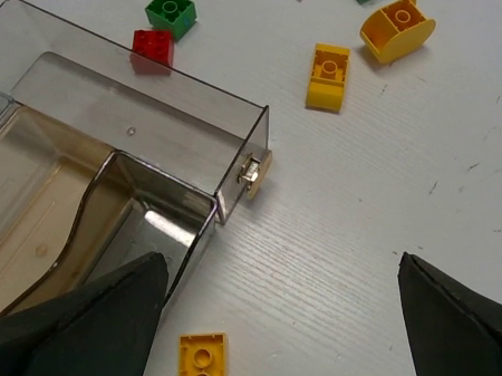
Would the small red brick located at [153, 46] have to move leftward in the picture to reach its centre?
No.
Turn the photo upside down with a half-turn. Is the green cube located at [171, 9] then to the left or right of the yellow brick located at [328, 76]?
Right.
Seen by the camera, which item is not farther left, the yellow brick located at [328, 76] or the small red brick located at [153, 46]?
The yellow brick.
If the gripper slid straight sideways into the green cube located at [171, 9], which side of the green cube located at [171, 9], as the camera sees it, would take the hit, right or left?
Right.
